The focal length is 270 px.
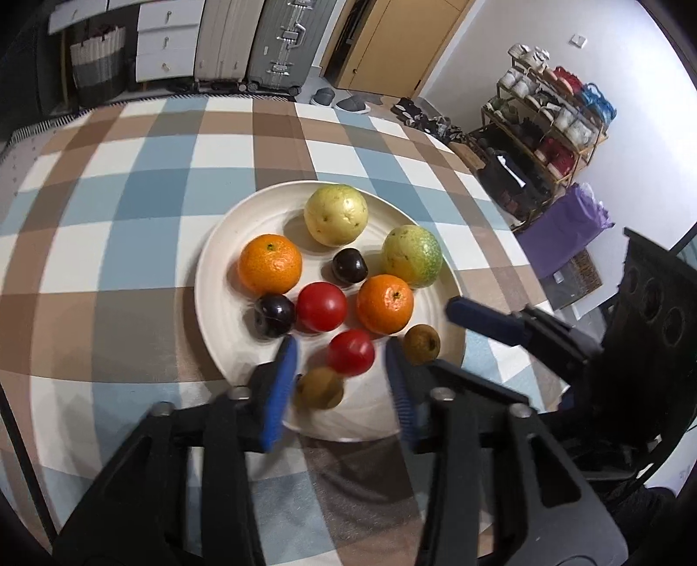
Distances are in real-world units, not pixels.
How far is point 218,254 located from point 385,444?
6.63 inches

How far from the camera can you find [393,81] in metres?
1.764

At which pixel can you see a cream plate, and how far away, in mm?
(209, 270), 151 mm

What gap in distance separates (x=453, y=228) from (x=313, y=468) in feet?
0.965

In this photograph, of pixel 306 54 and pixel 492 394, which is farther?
pixel 306 54

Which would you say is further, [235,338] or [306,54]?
[306,54]

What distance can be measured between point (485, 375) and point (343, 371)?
0.501 ft

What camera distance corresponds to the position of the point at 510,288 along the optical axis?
0.294 m

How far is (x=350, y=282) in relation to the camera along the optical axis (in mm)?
194

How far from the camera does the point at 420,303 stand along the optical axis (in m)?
0.220

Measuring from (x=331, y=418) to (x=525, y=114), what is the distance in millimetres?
1812

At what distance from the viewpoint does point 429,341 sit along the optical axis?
169mm

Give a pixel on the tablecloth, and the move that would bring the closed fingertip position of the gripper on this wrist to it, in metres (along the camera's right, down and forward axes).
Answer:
(130, 196), offset (-0.187, -0.103, 0.046)

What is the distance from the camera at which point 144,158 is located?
20.1 centimetres

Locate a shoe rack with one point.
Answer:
[552,130]

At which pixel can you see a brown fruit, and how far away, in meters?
[319, 387], 0.129 meters

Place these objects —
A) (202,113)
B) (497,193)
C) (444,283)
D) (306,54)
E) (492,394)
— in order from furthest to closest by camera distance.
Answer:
(306,54)
(497,193)
(202,113)
(444,283)
(492,394)

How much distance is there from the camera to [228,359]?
5.15 inches

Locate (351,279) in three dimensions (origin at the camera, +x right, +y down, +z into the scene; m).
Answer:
(0.008, 0.004, 0.192)

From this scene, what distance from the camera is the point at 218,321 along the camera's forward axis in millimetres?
144

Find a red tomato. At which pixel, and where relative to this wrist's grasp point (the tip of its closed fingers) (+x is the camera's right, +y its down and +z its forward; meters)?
[350, 352], offset (0.006, 0.009, 0.014)

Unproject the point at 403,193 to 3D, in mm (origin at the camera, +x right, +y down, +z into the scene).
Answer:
(75, -95, 307)
